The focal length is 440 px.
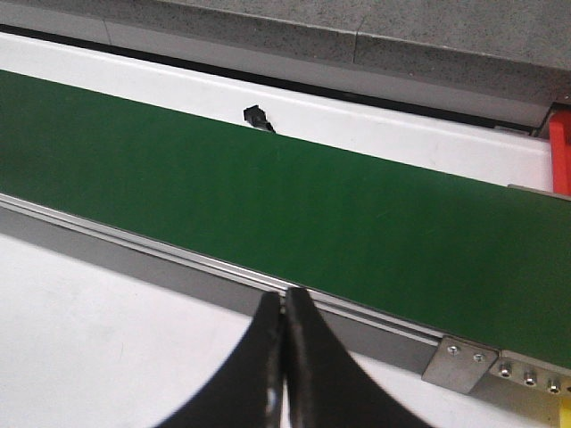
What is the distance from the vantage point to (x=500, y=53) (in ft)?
1.520

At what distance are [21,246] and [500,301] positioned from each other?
409mm

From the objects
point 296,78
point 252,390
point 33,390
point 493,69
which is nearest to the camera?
point 252,390

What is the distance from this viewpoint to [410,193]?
0.361 m

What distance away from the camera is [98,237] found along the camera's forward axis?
0.356 m

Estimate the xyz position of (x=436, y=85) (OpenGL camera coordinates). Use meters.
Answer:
(0.179, 0.138, -0.516)

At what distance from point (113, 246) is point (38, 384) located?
11.3cm

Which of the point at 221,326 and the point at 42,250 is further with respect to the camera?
the point at 42,250

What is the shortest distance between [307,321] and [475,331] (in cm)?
22.8

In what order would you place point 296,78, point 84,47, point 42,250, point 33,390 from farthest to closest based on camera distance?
point 84,47 → point 296,78 → point 42,250 → point 33,390

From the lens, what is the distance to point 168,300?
377 millimetres

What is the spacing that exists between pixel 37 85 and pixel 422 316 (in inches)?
17.50

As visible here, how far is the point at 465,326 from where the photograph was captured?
284 mm

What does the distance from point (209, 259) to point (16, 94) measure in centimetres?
30.4

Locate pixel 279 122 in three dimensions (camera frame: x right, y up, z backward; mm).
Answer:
(-4, 100, -544)

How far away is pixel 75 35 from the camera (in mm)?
659

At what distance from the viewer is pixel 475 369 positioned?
11.51 inches

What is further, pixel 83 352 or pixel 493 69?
pixel 493 69

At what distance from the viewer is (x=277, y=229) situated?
337mm

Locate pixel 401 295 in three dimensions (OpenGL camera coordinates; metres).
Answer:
(0.080, -0.062, -0.298)

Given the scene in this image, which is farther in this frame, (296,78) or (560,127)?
(296,78)

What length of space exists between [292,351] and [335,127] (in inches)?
18.43

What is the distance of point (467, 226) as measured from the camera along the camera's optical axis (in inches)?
13.32
